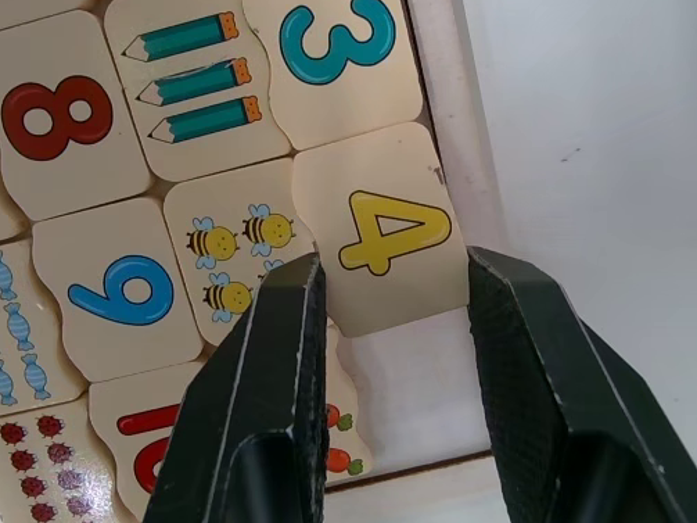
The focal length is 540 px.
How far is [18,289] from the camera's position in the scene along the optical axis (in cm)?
11.0

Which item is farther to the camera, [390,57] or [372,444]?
[372,444]

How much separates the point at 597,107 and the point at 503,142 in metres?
0.020

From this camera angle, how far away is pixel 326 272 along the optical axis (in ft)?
0.339

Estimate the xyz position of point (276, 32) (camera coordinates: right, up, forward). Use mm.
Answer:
(-13, 42, 98)

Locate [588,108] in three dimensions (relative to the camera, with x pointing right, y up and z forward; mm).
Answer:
(48, 31, 108)

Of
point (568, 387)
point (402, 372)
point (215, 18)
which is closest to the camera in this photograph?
point (568, 387)

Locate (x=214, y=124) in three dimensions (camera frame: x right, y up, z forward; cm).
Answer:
(-2.6, 2.6, 10.2)

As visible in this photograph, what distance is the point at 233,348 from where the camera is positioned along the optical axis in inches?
2.84

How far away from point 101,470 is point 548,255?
108 millimetres

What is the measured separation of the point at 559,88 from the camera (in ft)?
0.350

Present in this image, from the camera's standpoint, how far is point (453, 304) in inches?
4.04

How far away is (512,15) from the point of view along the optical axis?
10.3 cm

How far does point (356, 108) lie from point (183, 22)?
1.40 inches

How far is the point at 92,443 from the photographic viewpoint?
0.392ft

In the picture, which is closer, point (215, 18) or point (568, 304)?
point (568, 304)

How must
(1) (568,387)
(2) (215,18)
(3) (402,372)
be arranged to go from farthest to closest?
(3) (402,372)
(2) (215,18)
(1) (568,387)

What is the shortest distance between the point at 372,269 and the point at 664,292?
67mm

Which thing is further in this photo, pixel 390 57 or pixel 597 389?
pixel 390 57

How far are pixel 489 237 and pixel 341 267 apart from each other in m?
0.032

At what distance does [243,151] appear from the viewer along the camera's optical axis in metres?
0.103

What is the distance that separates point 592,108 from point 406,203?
44 mm

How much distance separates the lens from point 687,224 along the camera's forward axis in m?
0.115
